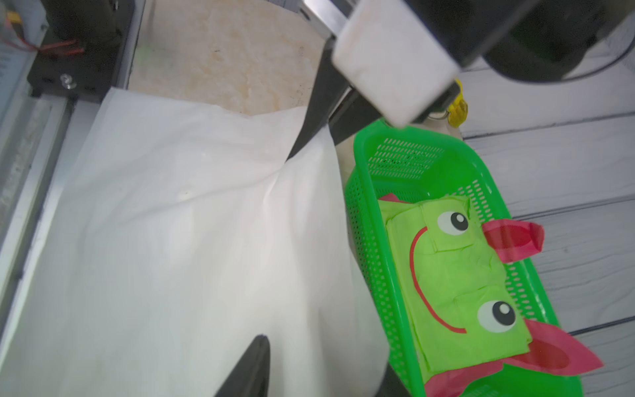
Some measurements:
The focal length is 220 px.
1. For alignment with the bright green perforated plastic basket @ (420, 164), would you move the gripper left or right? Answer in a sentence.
To bring the tool in line with the bright green perforated plastic basket @ (420, 164), nudge it right.
